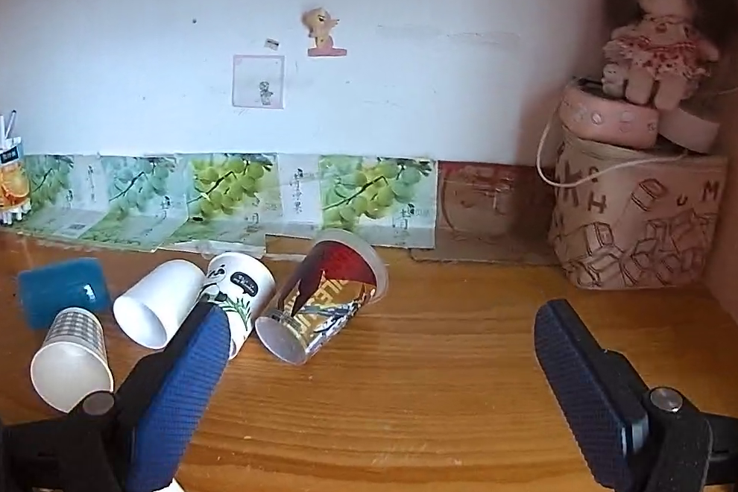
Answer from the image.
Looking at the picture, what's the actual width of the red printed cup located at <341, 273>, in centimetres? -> Something like 6.5cm.
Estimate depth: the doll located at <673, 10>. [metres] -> Roughly 0.421m.
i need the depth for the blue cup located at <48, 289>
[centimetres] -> Depth: 37.5cm.
